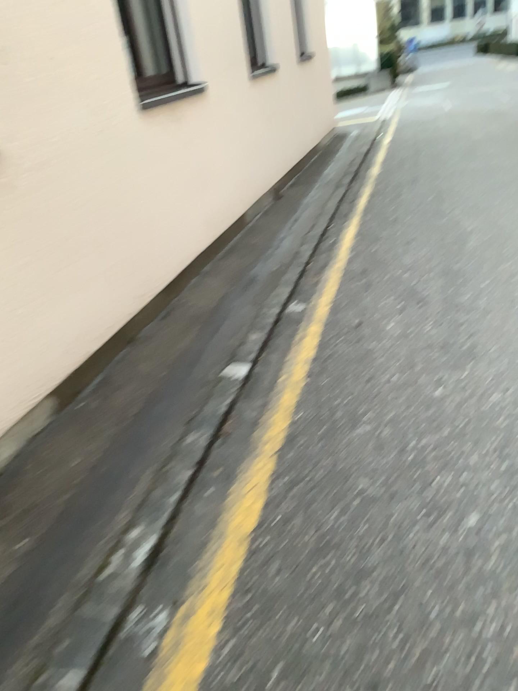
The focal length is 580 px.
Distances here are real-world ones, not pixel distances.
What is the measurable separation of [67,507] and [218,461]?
0.56m

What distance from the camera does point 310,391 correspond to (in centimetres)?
253

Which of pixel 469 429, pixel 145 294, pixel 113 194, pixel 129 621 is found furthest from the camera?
pixel 145 294

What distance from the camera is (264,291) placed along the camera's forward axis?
3.65 meters

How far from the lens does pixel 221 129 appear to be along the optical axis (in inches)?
184

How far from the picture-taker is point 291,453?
7.04 ft

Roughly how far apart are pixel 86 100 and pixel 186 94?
1.28 metres

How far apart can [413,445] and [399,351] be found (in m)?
0.75

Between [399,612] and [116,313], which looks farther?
[116,313]

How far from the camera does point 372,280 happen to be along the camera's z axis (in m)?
3.62

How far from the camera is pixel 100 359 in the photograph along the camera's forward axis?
2.87 meters

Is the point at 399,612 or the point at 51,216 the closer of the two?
the point at 399,612

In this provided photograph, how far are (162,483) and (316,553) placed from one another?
623 mm

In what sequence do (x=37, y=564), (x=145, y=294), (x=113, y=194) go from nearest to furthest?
(x=37, y=564), (x=113, y=194), (x=145, y=294)

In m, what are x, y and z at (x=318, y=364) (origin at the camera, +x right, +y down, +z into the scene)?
(0.29, 0.13, 2.74)

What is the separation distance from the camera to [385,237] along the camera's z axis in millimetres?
4379

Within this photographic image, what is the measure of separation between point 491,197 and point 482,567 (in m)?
4.04

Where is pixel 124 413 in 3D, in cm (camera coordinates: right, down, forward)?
(-58, 32, 248)

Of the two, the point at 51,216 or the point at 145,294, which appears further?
the point at 145,294

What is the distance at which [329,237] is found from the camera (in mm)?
4551

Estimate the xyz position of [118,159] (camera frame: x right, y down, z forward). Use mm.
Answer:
(-737, -946, 3051)

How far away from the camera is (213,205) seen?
4.47m

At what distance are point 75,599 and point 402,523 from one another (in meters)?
0.97
